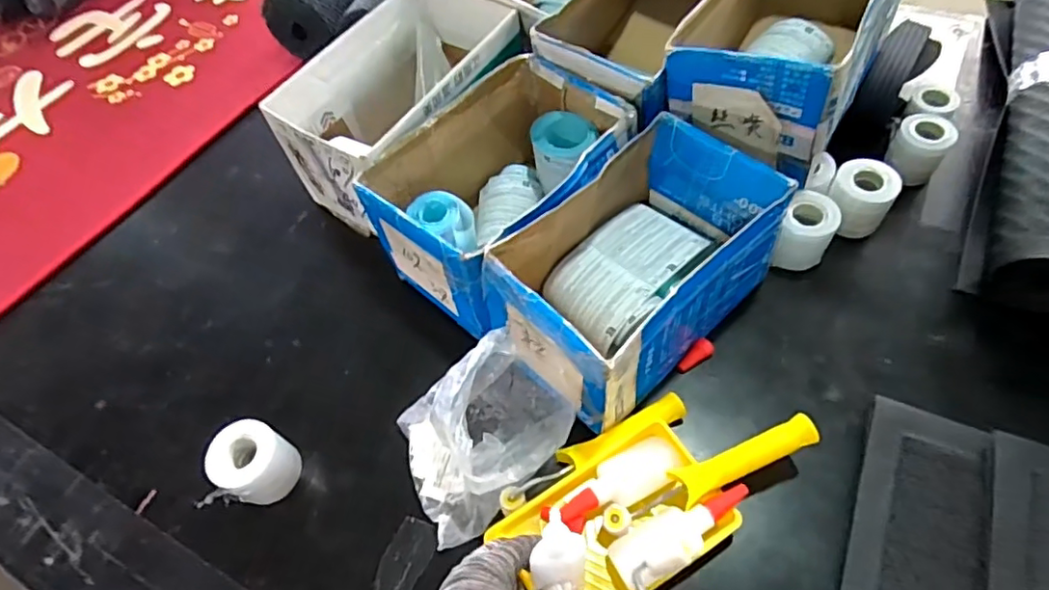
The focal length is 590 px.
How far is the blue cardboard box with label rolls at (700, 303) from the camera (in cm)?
59.1
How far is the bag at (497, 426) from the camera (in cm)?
55.3
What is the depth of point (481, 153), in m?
0.59
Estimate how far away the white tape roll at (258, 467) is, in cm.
58.2
